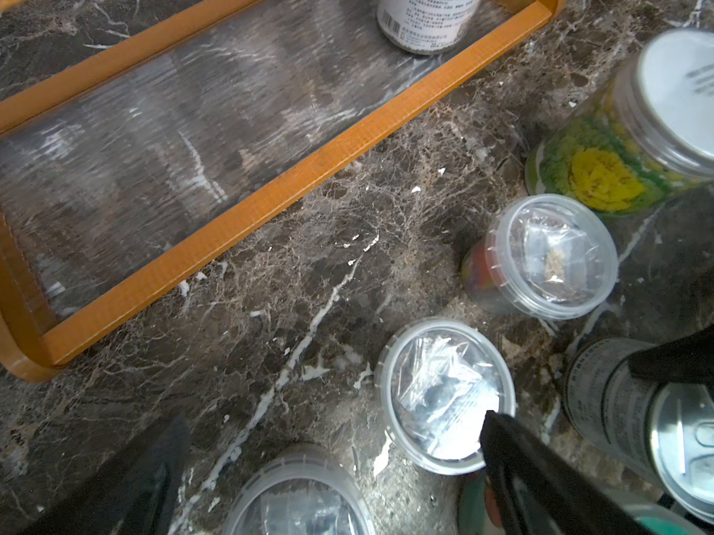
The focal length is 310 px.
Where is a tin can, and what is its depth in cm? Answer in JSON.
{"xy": [423, 19], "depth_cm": 23.7}
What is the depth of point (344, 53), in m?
0.284
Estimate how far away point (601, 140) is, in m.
0.191
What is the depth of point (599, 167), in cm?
19.7
